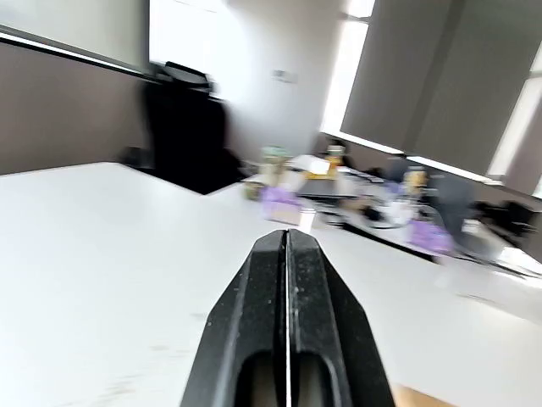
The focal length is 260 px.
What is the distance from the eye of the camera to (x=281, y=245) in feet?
0.26

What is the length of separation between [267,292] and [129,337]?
0.908 feet

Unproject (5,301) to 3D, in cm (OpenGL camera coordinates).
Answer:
(-28.4, -8.4, -26.1)

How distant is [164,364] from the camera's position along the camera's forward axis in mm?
254

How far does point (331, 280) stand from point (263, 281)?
0.02 m

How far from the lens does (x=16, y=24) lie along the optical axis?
3.061ft

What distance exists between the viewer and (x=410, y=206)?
0.94 metres

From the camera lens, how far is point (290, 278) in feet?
0.22

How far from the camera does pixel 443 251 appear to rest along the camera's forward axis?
2.674 ft

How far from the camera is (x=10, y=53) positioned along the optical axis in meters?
0.84

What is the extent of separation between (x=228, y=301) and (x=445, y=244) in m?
0.90

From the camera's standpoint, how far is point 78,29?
117.3 cm

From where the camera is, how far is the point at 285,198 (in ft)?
2.16

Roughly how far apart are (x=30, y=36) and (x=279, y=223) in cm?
124.3

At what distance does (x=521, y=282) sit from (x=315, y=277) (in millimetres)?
1052

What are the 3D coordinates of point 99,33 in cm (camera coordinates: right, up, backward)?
(-90.2, 93.2, -127.7)

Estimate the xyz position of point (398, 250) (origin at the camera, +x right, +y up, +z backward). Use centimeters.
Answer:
(33.9, -8.7, -73.7)

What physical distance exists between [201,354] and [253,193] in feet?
2.27
